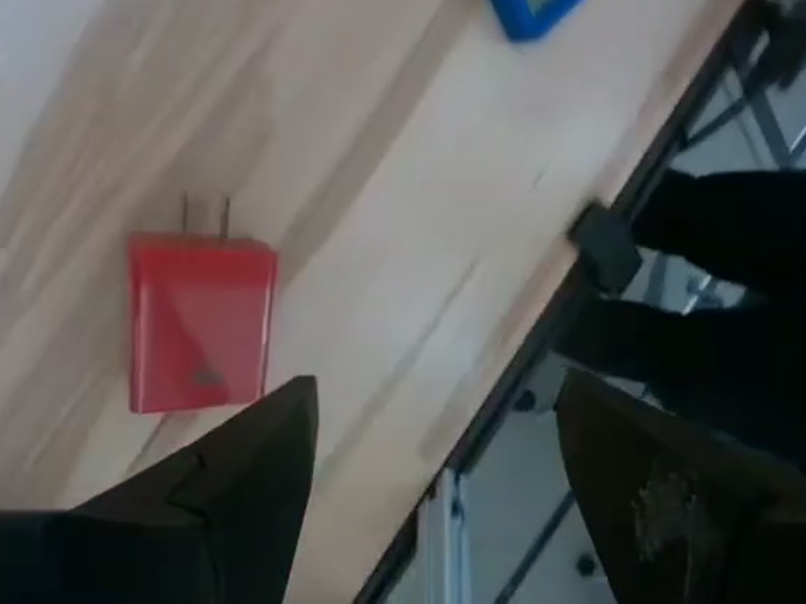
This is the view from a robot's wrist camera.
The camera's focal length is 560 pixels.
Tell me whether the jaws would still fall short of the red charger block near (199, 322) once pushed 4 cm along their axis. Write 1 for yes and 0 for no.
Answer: 1
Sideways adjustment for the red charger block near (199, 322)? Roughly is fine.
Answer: Something like 3 in left.
